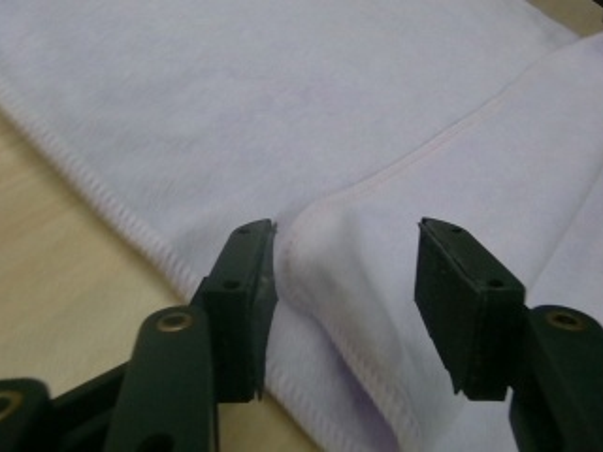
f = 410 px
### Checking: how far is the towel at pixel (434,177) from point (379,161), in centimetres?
Approximately 2.5 cm.

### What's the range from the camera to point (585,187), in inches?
I'd estimate 7.8 in.

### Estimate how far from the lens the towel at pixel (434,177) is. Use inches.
7.2 in from the camera.

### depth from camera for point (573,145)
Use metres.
It's about 0.215 m away.

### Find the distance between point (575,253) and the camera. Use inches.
7.3 in from the camera.

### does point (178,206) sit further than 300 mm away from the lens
no

